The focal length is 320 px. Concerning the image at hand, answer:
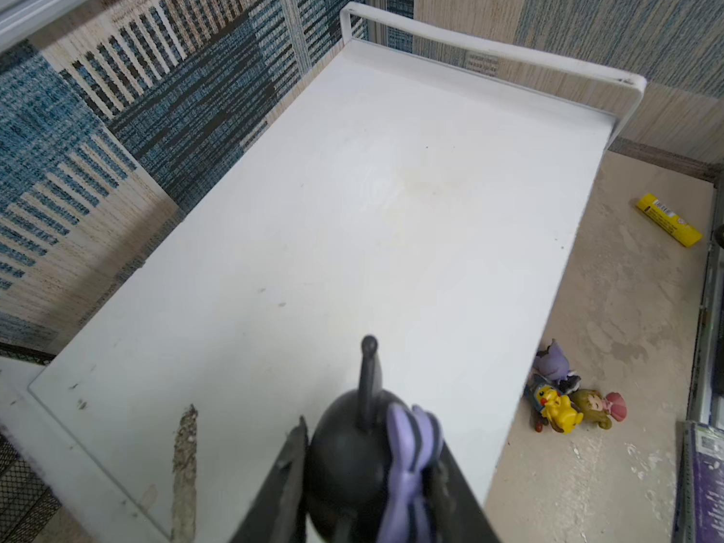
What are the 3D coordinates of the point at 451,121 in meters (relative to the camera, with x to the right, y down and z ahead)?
(0.058, -0.091, 0.206)

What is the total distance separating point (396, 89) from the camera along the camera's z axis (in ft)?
0.739

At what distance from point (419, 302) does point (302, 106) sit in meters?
0.157

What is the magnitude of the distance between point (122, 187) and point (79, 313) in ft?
0.561

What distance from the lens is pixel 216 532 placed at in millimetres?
127

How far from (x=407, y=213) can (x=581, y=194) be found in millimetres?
96

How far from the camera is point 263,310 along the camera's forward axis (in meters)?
0.164

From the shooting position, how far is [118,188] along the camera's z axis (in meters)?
0.424

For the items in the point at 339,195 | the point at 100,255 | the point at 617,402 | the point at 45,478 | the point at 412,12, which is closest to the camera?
the point at 45,478

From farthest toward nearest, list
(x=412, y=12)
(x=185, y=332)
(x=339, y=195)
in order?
1. (x=412, y=12)
2. (x=339, y=195)
3. (x=185, y=332)

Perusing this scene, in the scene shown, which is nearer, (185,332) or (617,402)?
(185,332)

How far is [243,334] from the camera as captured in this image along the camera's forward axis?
15.9cm

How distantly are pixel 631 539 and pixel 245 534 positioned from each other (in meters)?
0.508

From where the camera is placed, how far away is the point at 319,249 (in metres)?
0.175

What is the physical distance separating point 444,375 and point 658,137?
744 mm

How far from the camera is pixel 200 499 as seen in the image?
132 mm

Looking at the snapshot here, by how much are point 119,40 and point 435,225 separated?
0.417m

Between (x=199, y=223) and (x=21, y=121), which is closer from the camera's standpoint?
(x=199, y=223)

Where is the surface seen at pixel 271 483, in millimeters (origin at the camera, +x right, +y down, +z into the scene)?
(-20, 44, 74)

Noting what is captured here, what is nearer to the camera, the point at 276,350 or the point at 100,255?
the point at 276,350

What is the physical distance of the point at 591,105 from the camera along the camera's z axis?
0.195 m

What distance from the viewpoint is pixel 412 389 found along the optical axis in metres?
0.141

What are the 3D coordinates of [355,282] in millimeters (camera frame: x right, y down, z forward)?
(-3, 5, 165)
